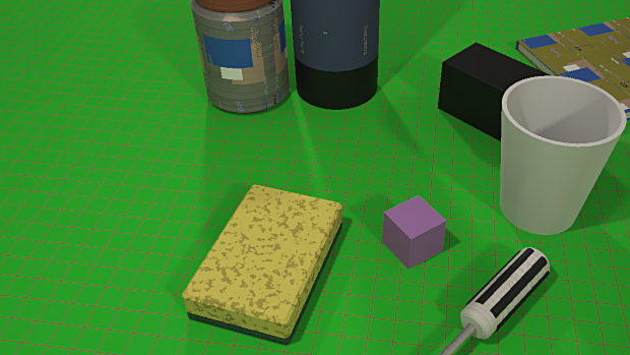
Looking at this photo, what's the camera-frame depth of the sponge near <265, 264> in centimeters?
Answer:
around 40.6 cm
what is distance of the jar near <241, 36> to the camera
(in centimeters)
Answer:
around 51.2 cm
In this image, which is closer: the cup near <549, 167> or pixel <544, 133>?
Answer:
the cup near <549, 167>
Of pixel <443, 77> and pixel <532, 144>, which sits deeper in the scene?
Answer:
pixel <443, 77>
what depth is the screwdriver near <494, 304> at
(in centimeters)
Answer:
around 37.7 cm
